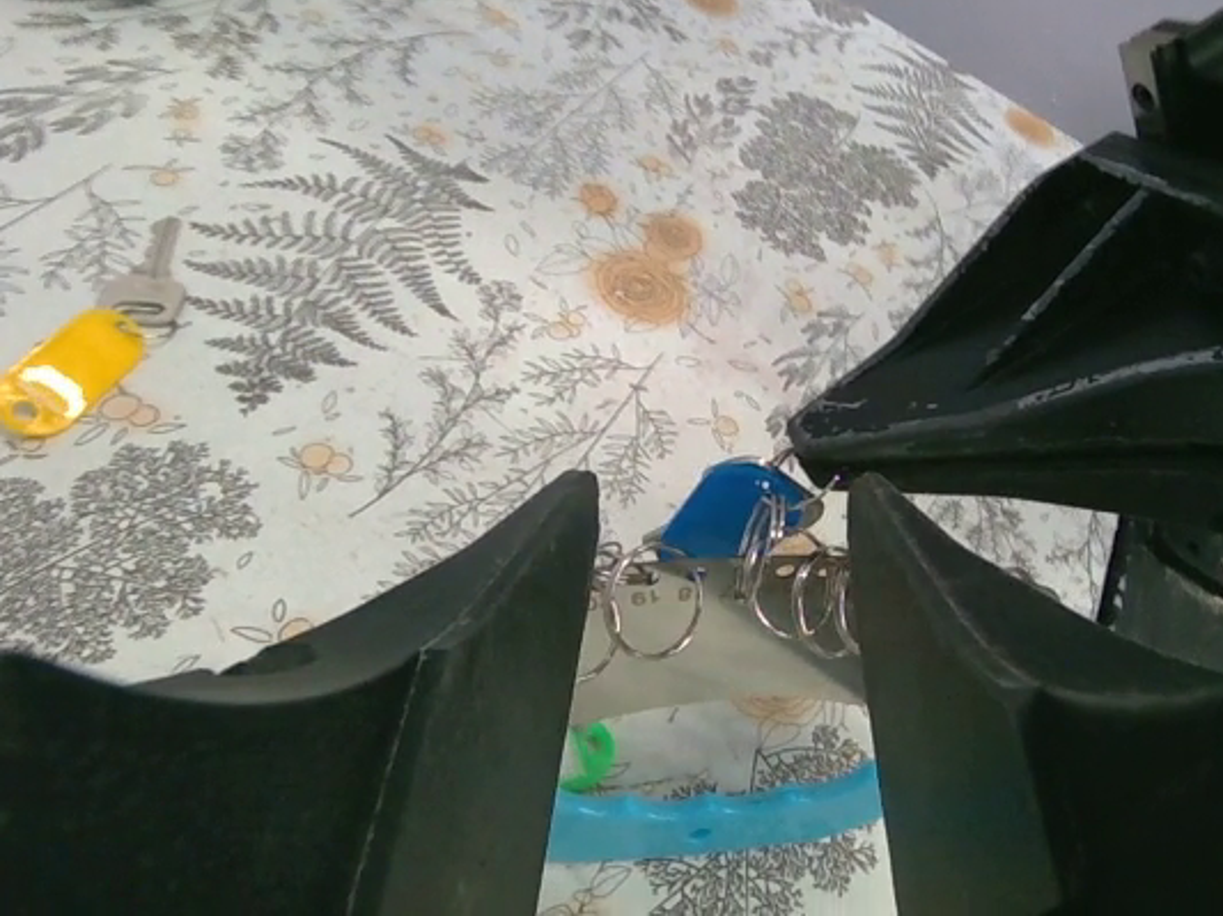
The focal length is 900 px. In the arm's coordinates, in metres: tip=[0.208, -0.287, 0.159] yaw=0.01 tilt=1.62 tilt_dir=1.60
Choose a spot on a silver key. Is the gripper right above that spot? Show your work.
Silver key: at (145, 295)
Going straight down, the gripper lands at: (601, 682)
Offset right in the image ≈ -0.159 m
Offset up in the image ≈ 0.138 m
Image right, in the arm's axes = (cos(yaw), sin(yaw)) = (cos(0.01), sin(0.01)) = (1.000, 0.010)
Image up, in the arm's axes = (-sin(yaw), cos(yaw)) = (-0.010, 1.000)
Move = offset right * image right + offset up * image up = -0.159 * (1.000, 0.010) + 0.138 * (-0.010, 1.000) = (-0.160, 0.136) m
New position = tip + move = (0.208, -0.287) + (-0.160, 0.136) = (0.048, -0.151) m
Length of the move = sqrt((-0.160)^2 + 0.136^2) = 0.210 m
Lined up (within 0.02 m)? 0.210 >= 0.02, so no
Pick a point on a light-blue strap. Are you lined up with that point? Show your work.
Light-blue strap: at (613, 825)
Going straight down, the gripper lands at: (601, 682)
Offset right in the image ≈ 0.018 m
Offset up in the image ≈ -0.014 m
Image right, in the arm's axes = (cos(yaw), sin(yaw)) = (cos(0.01), sin(0.01)) = (1.000, 0.010)
Image up, in the arm's axes = (-sin(yaw), cos(yaw)) = (-0.010, 1.000)
Move = offset right * image right + offset up * image up = 0.018 * (1.000, 0.010) + (-0.014) * (-0.010, 1.000) = (0.018, -0.014) m
New position = tip + move = (0.208, -0.287) + (0.018, -0.014) = (0.226, -0.301) m
Length of the move = sqrt(0.018^2 + (-0.014)^2) = 0.023 m
Lined up (within 0.02 m)? 0.023 >= 0.02, so no
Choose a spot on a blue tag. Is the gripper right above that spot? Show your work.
Blue tag: at (717, 513)
Going straight down, the gripper lands at: (601, 682)
Offset right in the image ≈ 0.012 m
Offset up in the image ≈ 0.022 m
Image right, in the arm's axes = (cos(yaw), sin(yaw)) = (cos(0.01), sin(0.01)) = (1.000, 0.010)
Image up, in the arm's axes = (-sin(yaw), cos(yaw)) = (-0.010, 1.000)
Move = offset right * image right + offset up * image up = 0.012 * (1.000, 0.010) + 0.022 * (-0.010, 1.000) = (0.012, 0.022) m
New position = tip + move = (0.208, -0.287) + (0.012, 0.022) = (0.220, -0.265) m
Length of the move = sqrt(0.012^2 + 0.022^2) = 0.025 m
Lined up (within 0.02 m)? 0.025 >= 0.02, so no
